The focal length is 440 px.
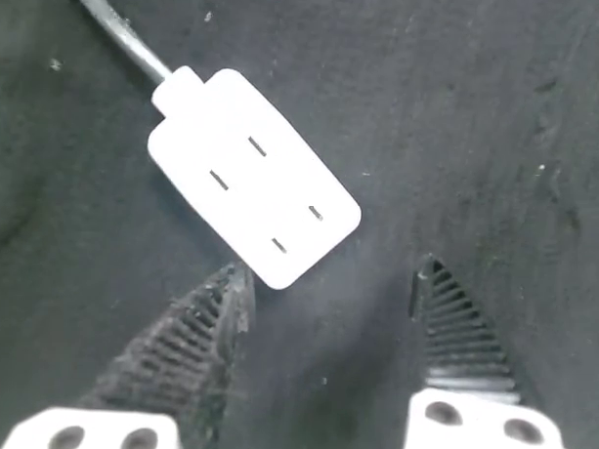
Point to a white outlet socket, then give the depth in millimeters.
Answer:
[252,203], 106 millimeters

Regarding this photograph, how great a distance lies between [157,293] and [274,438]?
2.38 inches

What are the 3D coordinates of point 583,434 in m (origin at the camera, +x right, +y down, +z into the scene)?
(0.101, 0.075, 0.160)

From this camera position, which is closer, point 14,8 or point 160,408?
point 160,408

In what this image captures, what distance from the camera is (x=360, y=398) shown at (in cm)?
14.4

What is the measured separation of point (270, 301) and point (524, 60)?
0.330 feet

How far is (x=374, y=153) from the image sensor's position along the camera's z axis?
0.127 metres

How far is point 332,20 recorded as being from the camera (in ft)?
0.385

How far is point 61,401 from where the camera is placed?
13.1 cm

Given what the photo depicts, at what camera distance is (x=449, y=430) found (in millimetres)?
74

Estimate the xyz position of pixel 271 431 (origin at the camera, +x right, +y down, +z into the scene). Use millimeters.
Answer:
(-9, 66, 143)

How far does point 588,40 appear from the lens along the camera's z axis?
12.8cm

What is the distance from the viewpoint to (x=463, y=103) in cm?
12.7

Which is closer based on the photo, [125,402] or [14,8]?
[125,402]

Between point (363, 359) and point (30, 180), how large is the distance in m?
0.109

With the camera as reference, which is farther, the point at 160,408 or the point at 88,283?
the point at 88,283

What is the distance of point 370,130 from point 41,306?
105mm

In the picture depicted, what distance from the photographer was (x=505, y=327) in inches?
5.72

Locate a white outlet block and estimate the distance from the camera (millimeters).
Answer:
(252, 176), 106 millimeters
